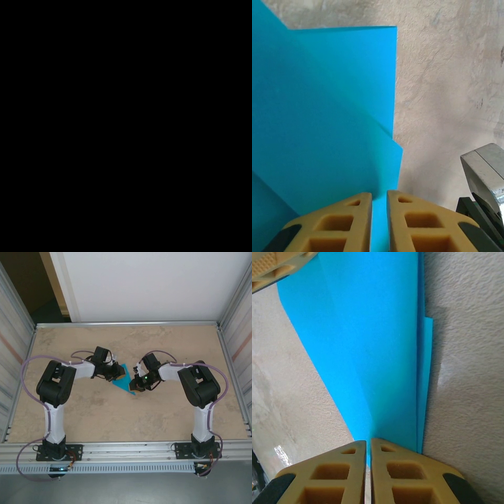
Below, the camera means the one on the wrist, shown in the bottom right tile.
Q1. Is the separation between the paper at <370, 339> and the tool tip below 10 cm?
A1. yes

